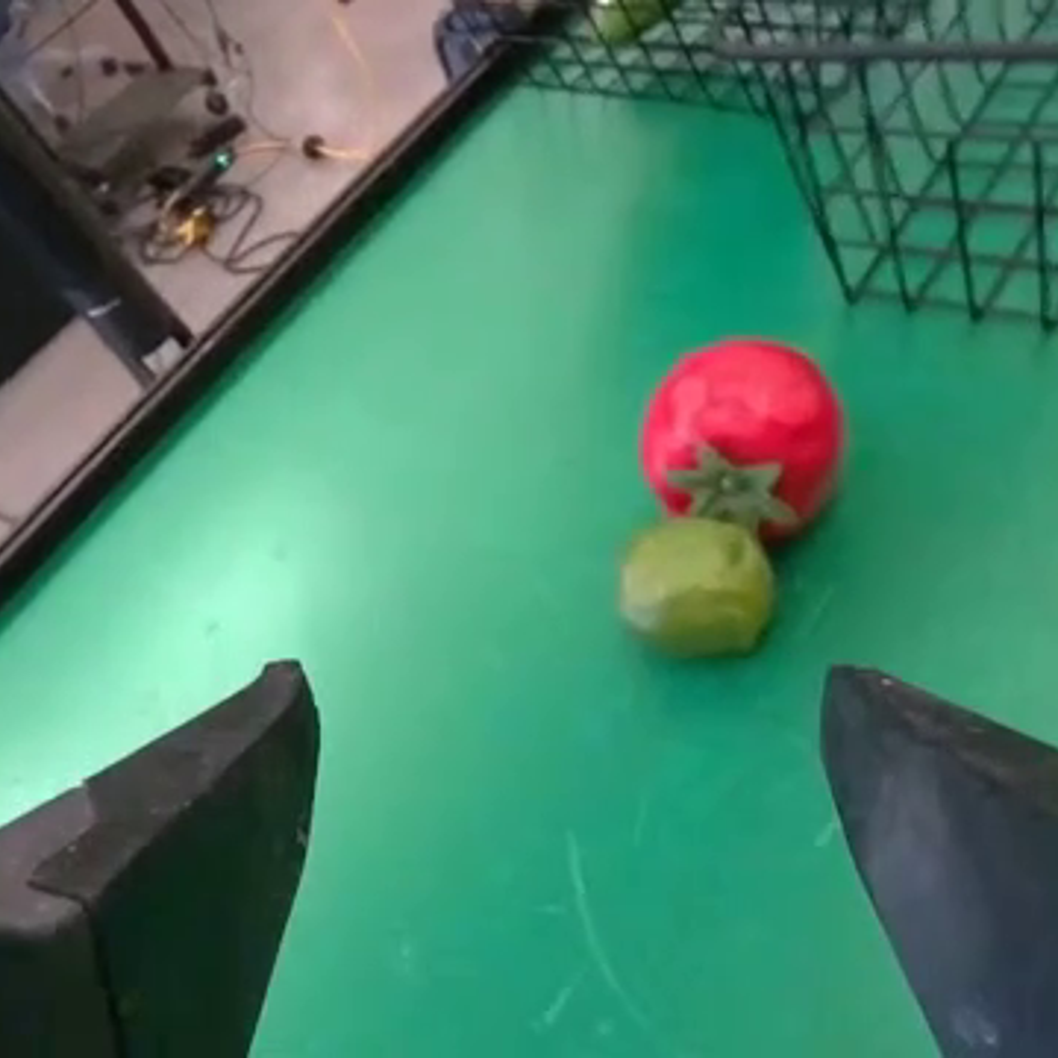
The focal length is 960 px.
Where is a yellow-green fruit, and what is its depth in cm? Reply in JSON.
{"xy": [697, 589], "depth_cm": 29.7}
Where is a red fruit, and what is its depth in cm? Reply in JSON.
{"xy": [742, 433], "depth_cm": 29.8}
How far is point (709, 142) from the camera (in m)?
0.50
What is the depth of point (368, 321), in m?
0.53
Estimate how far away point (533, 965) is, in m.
0.28
